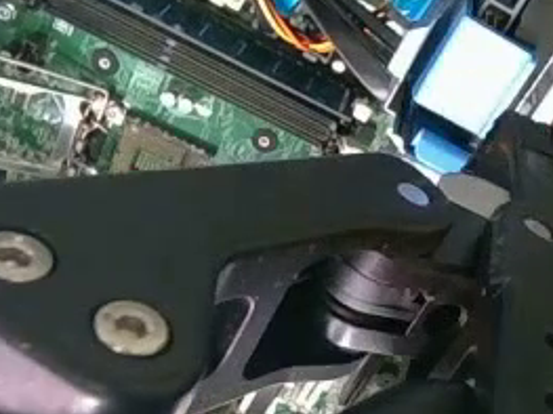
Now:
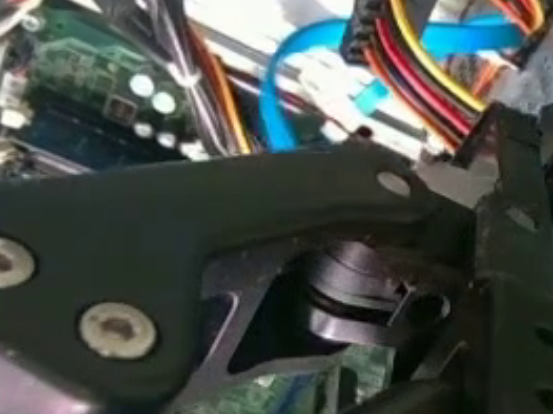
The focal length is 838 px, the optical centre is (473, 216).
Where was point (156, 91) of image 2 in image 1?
out of view
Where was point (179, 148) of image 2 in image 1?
out of view
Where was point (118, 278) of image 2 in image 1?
on the gripper
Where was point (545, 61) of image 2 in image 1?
out of view
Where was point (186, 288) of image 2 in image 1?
on the gripper
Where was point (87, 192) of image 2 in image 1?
on the gripper
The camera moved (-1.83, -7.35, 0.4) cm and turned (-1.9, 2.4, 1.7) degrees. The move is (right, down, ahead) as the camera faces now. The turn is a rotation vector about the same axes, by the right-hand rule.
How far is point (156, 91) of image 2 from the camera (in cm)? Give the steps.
Same point in image 1: out of view, so can't triangulate
Depth: about 31.3 cm
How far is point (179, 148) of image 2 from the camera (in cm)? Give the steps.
Same point in image 1: out of view, so can't triangulate
Depth: about 32.1 cm
